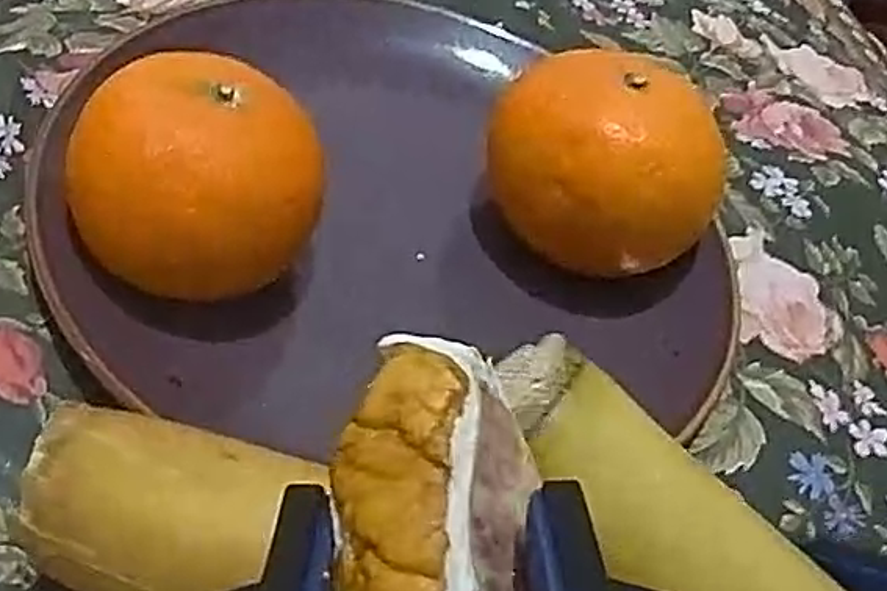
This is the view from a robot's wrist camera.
Between the small orange mandarin at (188, 161) and the round dark purple plate, the object deeper in the scene is the round dark purple plate.
The real-world width of the small orange mandarin at (188, 161) is close to 6.1 cm.
